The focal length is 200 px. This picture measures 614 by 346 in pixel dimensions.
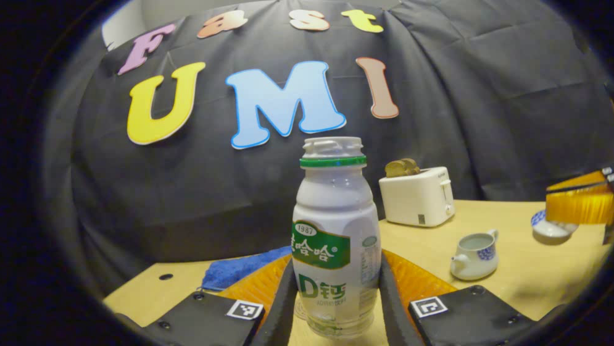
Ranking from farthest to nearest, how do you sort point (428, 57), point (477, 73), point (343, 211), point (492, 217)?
point (428, 57) > point (477, 73) > point (492, 217) > point (343, 211)

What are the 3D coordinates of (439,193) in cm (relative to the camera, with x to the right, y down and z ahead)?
(34.4, 6.6, 44.1)

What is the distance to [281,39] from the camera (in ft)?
1.937

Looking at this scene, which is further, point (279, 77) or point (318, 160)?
point (279, 77)

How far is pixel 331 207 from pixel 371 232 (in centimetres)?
2.7

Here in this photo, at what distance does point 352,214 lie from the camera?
91mm

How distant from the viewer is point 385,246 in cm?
43.8

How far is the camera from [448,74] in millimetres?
649

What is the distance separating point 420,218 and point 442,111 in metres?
0.583

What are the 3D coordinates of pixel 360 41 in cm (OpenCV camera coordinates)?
(20.9, -66.7, 68.0)

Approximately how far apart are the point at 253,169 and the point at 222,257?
345 millimetres

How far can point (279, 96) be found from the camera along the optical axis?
0.573 metres

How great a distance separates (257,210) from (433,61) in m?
1.087

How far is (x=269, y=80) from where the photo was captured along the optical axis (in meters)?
0.571

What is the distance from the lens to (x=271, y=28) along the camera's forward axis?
0.585 metres

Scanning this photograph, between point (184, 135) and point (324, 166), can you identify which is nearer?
point (324, 166)

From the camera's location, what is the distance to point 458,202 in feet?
1.857

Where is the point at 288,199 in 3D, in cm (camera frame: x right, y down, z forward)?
(-5.5, 8.6, 57.4)

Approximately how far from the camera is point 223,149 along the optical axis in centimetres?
55.0

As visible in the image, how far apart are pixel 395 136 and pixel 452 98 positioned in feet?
1.345

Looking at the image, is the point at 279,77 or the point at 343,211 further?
the point at 279,77

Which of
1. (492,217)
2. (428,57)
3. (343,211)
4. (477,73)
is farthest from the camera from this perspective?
(428,57)

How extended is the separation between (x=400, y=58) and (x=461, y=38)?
1.206 ft
